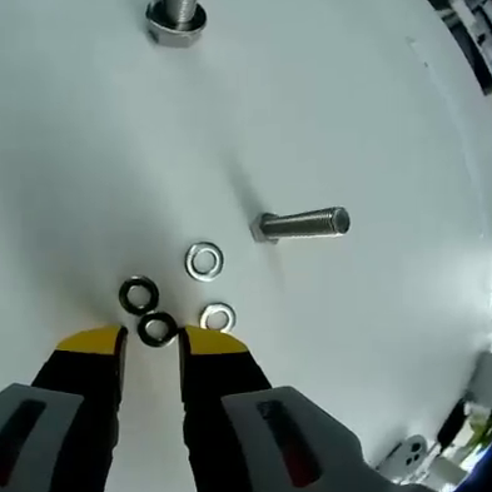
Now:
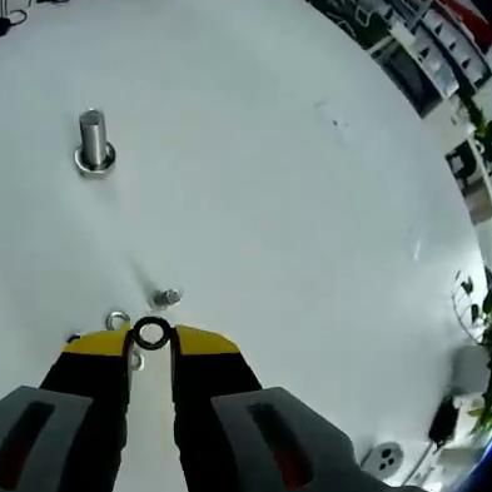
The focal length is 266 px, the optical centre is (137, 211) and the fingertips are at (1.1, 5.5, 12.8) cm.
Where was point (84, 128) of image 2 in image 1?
out of view
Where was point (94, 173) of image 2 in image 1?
[174, 35]
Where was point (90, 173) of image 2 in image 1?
[168, 35]
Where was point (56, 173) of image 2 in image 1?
[116, 37]
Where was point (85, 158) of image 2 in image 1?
[165, 11]
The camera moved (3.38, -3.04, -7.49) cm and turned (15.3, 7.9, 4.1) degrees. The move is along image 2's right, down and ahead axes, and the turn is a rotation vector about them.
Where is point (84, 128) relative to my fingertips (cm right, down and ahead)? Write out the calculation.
Match in image 1: out of view, so can't triangulate
Estimated depth ≈ 18.2 cm
Right of the camera ≈ -3.9 cm
Down from the camera ≈ -6.0 cm
From the fingertips = (right, down, depth) - fingertips = (-3.9, -6.0, 18.2) - (1.1, 5.5, 12.8) = (-5.0, -11.5, 5.4) cm
Between the fingers? no
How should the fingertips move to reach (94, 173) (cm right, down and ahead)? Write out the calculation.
Match in image 1: (174, 35)
Lens distortion: too large to triangulate
Estimated depth ≈ 22.5 cm
Right of the camera = (x - centre x) · depth / focal length = (94 - 137) · 22.5 / 266 = -3.6 cm
Down from the camera = (y - centre y) · depth / focal length = (173 - 211) · 22.5 / 266 = -3.2 cm
From the fingertips = (right, down, depth) - fingertips = (-3.6, -3.2, 22.5) - (1.1, 5.5, 12.8) = (-4.7, -8.7, 9.7) cm
Between the fingers? no
